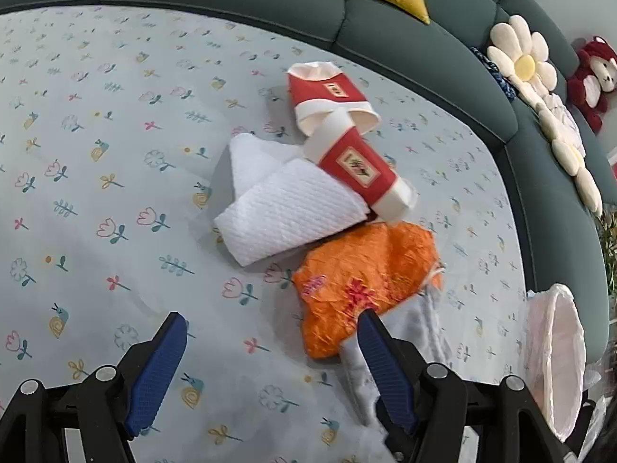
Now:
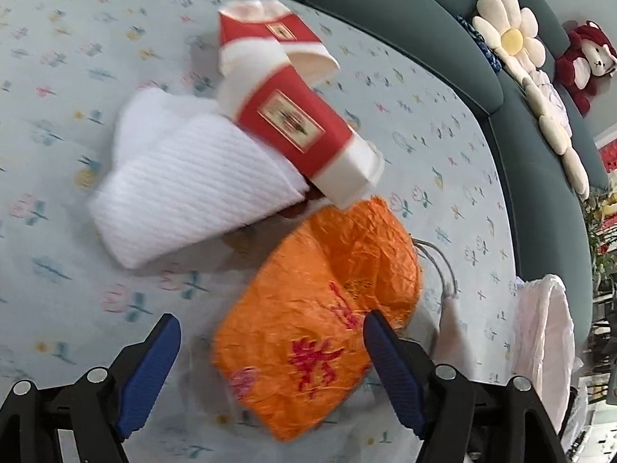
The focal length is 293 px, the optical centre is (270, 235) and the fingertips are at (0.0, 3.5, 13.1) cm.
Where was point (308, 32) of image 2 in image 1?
[355, 91]
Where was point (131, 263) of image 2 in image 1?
[247, 262]
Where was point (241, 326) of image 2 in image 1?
[318, 310]
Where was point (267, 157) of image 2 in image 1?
[343, 190]
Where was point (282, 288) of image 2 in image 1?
[345, 283]
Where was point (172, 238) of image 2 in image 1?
[280, 244]
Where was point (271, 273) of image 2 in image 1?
[336, 271]
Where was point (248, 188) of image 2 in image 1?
[332, 211]
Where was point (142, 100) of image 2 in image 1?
[242, 143]
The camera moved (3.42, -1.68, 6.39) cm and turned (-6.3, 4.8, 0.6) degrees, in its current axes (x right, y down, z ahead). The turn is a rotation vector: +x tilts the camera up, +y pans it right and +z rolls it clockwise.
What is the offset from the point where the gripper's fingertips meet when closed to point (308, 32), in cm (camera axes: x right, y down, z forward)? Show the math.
Same point in image 1: (355, 91)
Lens distortion: too large to triangulate
Depth by eye ~ 18.9 cm
Right of the camera ~ 3.0 cm
Down from the camera ~ -16.0 cm
Offset = (right, down, depth) - fingertips = (3.0, -16.0, 18.9) - (0.0, 3.5, 13.1) = (3.0, -19.5, 5.8) cm
Would closing now pinch that exact spot? no
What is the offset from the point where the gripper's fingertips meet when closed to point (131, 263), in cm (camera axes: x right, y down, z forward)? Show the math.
Same point in image 1: (247, 262)
Lens distortion: too large to triangulate
Depth by eye ~ 12.8 cm
Right of the camera ~ -6.6 cm
Down from the camera ~ 1.3 cm
Offset = (right, down, depth) - fingertips = (-6.6, 1.3, 12.8) - (0.0, 3.5, 13.1) = (-6.6, -2.2, -0.3) cm
Would closing now pinch that exact spot? no
